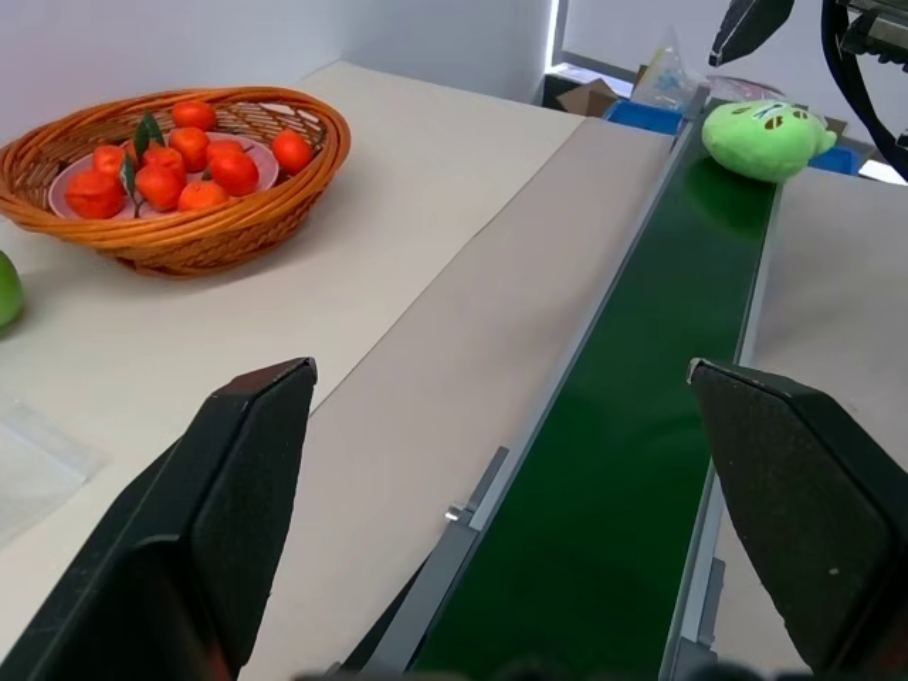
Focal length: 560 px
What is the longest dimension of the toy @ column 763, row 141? approximately 92 millimeters
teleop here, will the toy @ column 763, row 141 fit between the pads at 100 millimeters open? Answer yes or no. yes
